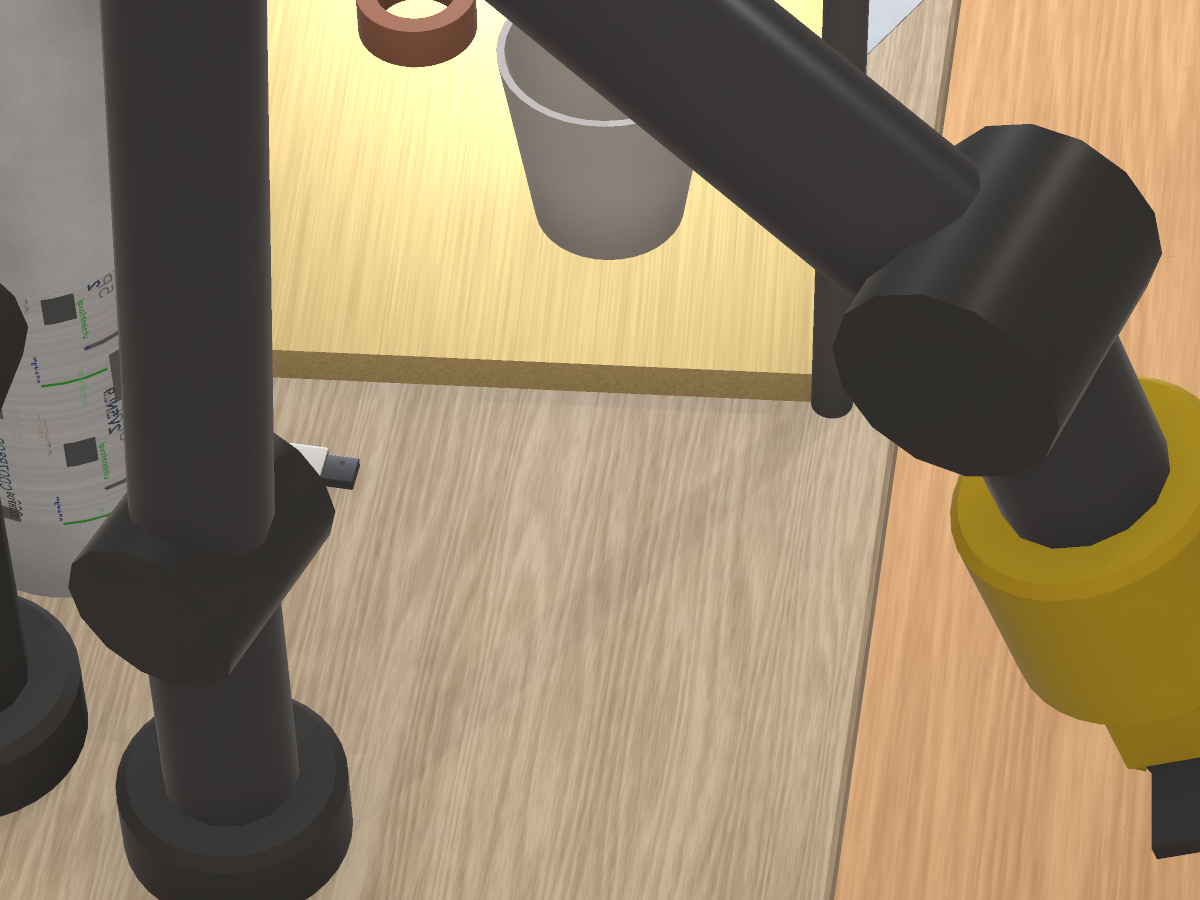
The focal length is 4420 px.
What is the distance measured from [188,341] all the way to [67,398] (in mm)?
226

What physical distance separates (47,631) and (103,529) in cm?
15.7

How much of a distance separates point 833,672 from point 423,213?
262 mm

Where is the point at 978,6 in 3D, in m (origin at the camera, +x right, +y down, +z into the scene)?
(0.250, -0.293, 2.921)

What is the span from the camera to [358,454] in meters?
1.629

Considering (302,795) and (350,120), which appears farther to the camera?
(350,120)

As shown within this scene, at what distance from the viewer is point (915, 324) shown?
106.0 centimetres

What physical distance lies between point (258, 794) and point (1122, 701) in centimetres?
40.8

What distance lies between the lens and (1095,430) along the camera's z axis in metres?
1.097

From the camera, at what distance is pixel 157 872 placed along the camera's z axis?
4.851 ft

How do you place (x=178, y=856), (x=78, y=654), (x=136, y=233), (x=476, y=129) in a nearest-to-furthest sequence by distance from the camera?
(x=136, y=233) < (x=178, y=856) < (x=78, y=654) < (x=476, y=129)

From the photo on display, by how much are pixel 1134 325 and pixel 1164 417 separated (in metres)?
1.599

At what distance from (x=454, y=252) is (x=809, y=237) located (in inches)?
23.85

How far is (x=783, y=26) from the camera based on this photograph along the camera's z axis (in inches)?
42.64

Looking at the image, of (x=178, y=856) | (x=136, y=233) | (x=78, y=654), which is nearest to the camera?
(x=136, y=233)

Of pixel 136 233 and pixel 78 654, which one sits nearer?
pixel 136 233

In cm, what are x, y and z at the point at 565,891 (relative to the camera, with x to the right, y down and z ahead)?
(-1.2, 14.9, 149.7)

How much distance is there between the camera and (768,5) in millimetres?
1087

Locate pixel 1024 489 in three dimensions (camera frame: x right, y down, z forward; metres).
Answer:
(0.106, 0.010, 1.109)

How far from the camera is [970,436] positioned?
1.079 meters

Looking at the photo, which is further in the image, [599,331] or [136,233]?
[599,331]

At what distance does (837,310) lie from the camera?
1.594 metres

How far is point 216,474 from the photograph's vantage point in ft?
4.394
